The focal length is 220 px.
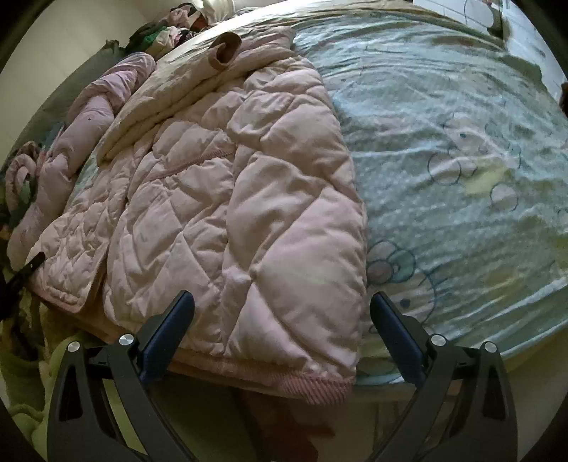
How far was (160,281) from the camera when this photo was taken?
0.14 meters

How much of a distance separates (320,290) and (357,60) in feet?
1.04

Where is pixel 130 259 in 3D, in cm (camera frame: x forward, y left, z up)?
(16.3, 13.9, -2.4)

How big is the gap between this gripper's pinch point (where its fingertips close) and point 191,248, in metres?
0.07

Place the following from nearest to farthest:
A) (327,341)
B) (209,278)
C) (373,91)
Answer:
(327,341)
(209,278)
(373,91)

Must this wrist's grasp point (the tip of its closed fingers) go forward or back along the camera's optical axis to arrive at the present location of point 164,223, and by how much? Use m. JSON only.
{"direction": "forward", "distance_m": 0.039}

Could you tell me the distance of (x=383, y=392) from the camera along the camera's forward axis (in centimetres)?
9.8

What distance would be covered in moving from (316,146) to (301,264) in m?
0.08

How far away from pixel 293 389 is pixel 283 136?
15.7 cm

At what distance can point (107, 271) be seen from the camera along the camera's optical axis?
0.19 metres

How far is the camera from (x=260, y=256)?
120 mm

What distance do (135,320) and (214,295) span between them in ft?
0.31

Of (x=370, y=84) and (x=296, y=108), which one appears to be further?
(x=370, y=84)

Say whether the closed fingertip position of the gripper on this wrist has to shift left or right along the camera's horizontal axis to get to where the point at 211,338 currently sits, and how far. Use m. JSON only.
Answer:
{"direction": "left", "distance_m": 0.047}

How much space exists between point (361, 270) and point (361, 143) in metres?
0.12

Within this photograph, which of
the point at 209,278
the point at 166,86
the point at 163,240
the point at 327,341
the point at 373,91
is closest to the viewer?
the point at 327,341

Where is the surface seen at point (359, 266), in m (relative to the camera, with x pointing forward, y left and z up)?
(0.095, -0.035, -0.015)

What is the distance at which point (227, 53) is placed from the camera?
0.901 feet

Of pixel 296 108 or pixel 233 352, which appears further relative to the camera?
pixel 296 108

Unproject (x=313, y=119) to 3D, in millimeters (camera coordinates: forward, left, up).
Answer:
(144, -23, 83)

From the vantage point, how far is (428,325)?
0.10m

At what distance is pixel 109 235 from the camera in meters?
0.22

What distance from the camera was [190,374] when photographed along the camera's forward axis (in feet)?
0.45

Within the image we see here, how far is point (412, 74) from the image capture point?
0.18 metres

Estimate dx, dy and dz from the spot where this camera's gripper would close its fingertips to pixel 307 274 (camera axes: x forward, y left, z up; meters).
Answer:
(-0.033, -0.010, 0.018)

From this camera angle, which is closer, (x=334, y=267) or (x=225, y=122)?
(x=334, y=267)

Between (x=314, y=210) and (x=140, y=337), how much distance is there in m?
0.11
